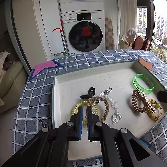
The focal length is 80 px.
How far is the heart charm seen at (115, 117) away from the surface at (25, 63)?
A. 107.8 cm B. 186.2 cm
A
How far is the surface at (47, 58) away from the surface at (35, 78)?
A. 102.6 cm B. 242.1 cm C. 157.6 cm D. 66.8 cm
D
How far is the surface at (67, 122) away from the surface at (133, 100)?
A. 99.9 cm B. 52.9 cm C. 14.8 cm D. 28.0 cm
C
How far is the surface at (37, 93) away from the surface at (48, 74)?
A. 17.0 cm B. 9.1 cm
B
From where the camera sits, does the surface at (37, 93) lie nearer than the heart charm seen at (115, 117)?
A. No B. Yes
A
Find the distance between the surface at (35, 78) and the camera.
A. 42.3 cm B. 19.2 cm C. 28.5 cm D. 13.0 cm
C
